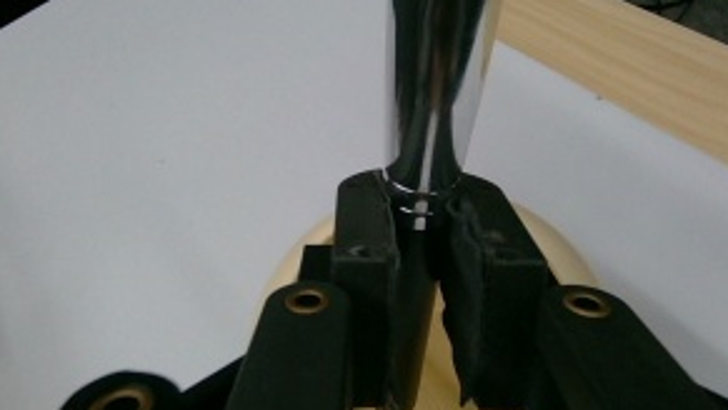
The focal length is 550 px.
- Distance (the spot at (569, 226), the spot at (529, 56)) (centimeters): 14.2
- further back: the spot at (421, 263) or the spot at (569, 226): spot at (569, 226)
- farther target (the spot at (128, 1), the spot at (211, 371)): spot at (128, 1)
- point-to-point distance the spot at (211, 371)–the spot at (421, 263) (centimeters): 18.8
